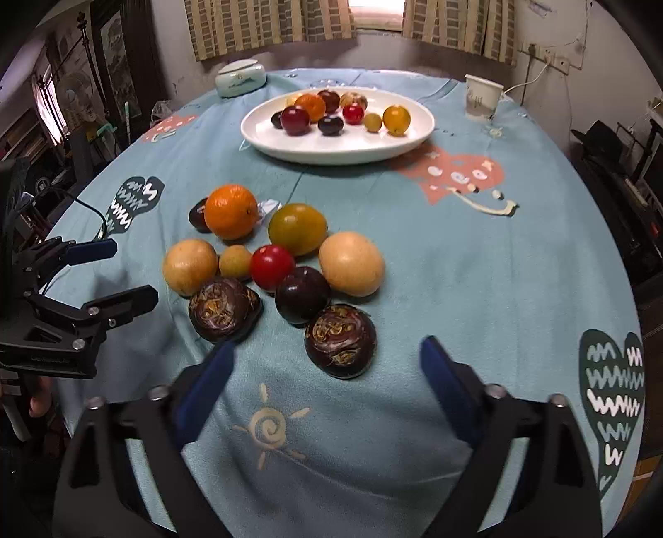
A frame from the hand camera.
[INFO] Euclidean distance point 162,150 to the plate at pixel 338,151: 35.3 cm
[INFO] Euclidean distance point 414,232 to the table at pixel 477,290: 6.8 cm
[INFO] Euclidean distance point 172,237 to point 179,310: 8.7 cm
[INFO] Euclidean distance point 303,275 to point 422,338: 8.2 cm
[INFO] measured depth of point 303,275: 14.9 cm
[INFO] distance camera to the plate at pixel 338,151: 21.7 cm
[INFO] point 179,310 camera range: 16.8 cm
